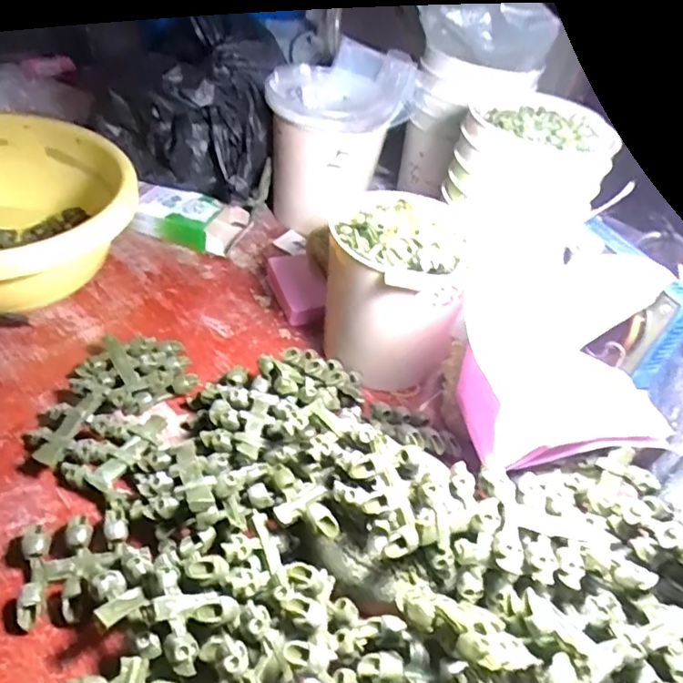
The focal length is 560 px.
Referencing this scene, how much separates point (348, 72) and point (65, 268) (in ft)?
1.181

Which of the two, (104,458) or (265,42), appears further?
(265,42)

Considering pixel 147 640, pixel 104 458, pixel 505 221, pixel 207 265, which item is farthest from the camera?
pixel 207 265

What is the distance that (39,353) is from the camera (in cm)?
42.3

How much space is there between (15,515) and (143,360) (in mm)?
127

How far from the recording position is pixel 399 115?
1.786ft

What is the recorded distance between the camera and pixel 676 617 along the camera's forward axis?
0.303m

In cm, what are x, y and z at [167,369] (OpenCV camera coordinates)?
(-12.6, 2.0, 40.9)

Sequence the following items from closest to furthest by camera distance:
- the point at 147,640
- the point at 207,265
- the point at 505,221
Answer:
the point at 147,640 → the point at 505,221 → the point at 207,265

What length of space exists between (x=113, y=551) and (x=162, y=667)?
7.6 cm

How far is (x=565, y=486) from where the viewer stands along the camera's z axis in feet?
1.241

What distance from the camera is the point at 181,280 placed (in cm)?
51.7

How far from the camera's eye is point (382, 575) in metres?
0.309

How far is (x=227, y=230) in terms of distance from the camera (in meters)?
0.572

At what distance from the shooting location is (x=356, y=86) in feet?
1.969

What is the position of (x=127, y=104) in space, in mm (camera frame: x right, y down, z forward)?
(-203, -225, 535)

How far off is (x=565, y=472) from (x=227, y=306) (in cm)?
30.3

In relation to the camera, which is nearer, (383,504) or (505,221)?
(383,504)

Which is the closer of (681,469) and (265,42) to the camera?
(681,469)

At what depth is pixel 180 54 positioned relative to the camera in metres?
0.561

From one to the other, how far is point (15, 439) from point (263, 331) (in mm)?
199

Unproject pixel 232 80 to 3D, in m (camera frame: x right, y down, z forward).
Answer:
(-0.103, -0.248, 0.536)

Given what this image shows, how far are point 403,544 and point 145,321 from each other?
292mm
